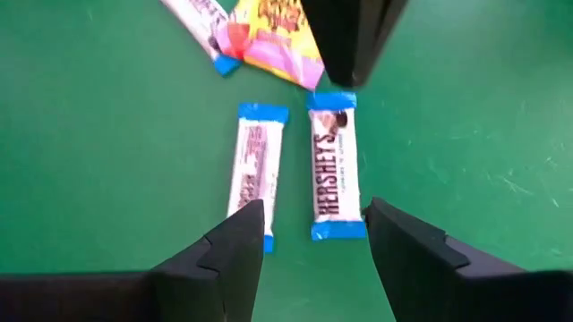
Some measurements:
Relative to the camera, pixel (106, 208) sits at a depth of 194mm.
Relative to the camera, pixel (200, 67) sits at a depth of 207mm.
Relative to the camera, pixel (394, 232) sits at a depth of 81mm.
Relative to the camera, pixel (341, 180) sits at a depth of 181mm.
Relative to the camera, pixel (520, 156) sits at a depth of 184mm.
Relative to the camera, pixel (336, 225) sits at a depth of 178mm.
